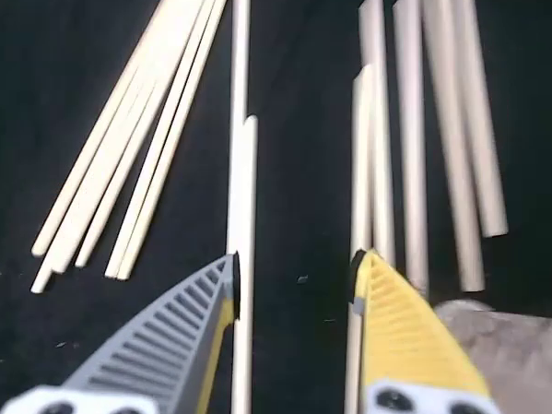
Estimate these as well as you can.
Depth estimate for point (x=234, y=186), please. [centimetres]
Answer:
21.2
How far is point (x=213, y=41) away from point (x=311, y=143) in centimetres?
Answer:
7.8
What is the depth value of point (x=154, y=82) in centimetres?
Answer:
21.7
